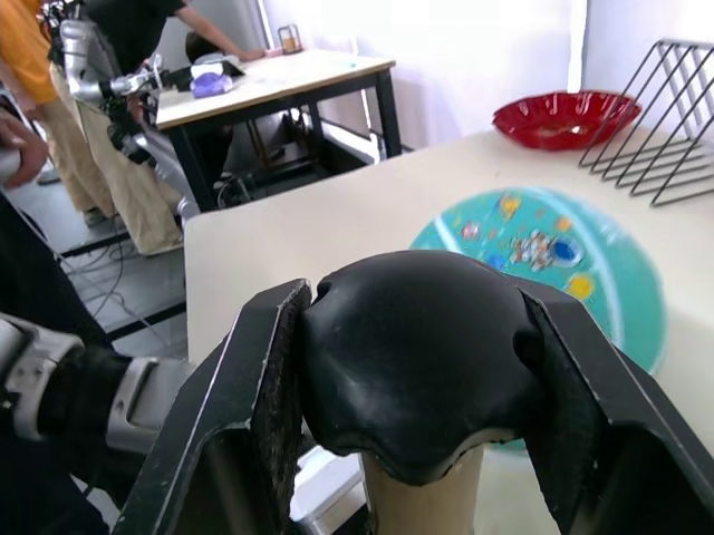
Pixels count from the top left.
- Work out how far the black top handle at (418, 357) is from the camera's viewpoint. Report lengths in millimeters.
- 66 millimeters
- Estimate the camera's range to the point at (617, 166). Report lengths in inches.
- 24.0 inches
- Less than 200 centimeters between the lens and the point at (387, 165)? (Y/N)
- Y
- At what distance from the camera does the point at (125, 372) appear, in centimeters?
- 28.8 centimeters
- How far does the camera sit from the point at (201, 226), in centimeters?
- 74.1 centimeters
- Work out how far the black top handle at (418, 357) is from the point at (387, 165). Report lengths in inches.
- 30.4 inches
